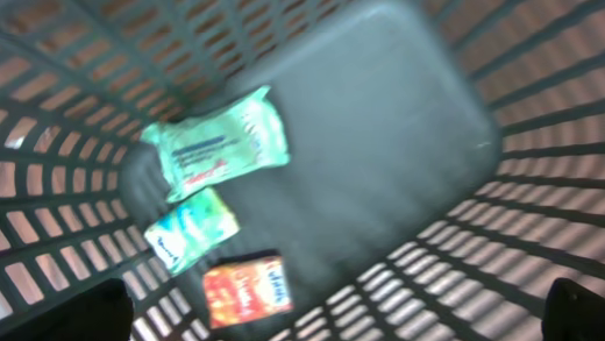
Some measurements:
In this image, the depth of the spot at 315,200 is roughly 0.39 m.
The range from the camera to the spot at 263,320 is 0.37 m.
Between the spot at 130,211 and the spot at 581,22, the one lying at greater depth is the spot at 130,211.
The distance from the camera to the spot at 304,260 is 0.38 m.
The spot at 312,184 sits 0.39 m from the camera.
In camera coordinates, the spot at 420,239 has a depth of 0.36 m.
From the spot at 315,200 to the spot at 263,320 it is 0.13 m.
